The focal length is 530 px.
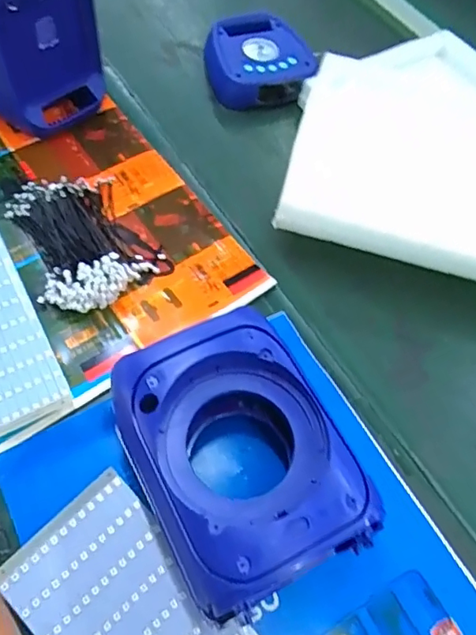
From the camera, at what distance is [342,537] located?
1.325 ft

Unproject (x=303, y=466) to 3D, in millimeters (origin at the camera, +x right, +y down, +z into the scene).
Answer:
(55, 126, 454)

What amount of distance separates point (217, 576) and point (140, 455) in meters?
0.117

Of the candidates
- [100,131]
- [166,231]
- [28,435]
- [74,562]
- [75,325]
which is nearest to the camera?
[74,562]

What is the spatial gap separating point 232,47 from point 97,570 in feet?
2.288

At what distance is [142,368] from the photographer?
0.460 m

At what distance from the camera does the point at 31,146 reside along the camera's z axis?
687mm

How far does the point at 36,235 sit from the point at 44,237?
0.013 m

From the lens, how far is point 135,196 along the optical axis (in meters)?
0.666

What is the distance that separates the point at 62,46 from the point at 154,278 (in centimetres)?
30.2

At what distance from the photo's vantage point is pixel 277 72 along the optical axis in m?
0.744

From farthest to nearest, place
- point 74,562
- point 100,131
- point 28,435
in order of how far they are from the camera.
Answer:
point 100,131 > point 28,435 > point 74,562

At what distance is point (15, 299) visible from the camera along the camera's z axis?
23.01 inches

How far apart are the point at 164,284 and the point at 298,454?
25.9 cm

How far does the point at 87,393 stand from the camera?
544 millimetres

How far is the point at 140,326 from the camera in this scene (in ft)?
1.939

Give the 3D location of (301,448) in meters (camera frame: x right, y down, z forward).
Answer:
(0.054, 0.112, 0.461)

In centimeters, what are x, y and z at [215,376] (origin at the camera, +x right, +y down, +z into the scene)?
(-2.0, 5.3, 47.8)

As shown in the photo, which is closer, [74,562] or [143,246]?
[74,562]

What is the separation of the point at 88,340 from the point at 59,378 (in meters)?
0.058

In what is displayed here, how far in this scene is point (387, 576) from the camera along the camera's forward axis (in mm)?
493

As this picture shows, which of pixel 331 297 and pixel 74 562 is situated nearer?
pixel 74 562

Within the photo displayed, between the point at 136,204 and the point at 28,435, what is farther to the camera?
the point at 136,204
